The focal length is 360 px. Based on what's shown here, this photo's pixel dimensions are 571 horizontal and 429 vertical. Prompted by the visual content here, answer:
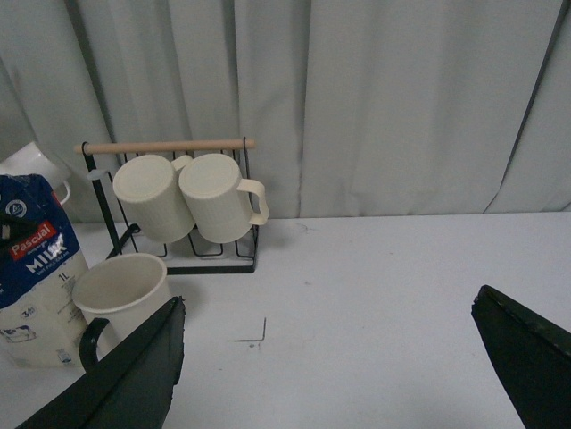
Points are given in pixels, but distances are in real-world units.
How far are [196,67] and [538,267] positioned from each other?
1.820 feet

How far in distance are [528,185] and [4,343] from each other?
0.746 meters

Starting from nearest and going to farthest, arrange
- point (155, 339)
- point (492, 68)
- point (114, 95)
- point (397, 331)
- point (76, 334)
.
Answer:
point (155, 339) → point (76, 334) → point (397, 331) → point (492, 68) → point (114, 95)

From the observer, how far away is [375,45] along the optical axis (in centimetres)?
45.6

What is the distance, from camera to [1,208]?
0.944 feet

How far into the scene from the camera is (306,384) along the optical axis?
14.20 inches

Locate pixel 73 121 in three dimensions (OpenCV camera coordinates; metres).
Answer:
(-0.309, -0.141, 0.512)

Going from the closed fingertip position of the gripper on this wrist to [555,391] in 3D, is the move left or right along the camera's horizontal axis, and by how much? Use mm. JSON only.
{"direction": "right", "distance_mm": 48}

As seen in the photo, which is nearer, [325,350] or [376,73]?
[325,350]

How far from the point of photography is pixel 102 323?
335mm

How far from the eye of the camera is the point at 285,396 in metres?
0.350

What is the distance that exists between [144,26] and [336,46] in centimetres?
24.4

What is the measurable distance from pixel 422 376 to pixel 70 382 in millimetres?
366

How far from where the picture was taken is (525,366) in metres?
0.080

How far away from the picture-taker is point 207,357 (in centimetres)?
39.1

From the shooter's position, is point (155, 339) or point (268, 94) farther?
point (268, 94)

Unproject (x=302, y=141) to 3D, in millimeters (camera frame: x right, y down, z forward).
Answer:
(26, -117, 541)

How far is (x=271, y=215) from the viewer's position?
2.073 ft

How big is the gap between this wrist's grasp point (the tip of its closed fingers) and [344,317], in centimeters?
35.5

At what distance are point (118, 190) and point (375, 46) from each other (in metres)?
0.368

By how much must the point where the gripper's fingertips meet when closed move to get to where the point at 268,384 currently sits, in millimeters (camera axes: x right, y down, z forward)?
(-25, 147, 261)

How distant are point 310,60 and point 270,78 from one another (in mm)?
59

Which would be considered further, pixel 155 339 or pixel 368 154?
pixel 368 154

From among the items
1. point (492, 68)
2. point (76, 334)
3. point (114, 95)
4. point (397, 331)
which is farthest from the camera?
point (114, 95)

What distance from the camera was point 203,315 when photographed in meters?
0.445

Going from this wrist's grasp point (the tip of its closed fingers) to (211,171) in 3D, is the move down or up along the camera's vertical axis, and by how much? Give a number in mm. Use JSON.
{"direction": "up", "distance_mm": 80}

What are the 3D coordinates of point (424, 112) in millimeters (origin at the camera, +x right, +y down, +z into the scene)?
(199, -153, 508)
